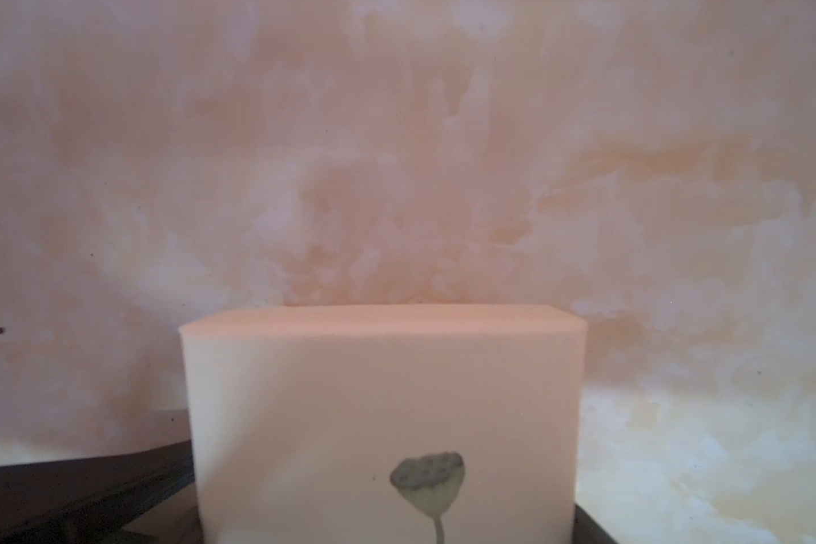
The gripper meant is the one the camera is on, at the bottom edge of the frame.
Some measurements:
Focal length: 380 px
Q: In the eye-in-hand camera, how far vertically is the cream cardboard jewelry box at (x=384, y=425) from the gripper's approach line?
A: In the wrist camera image, the vertical offset of the cream cardboard jewelry box from the gripper's pointing line is 34 millimetres up.
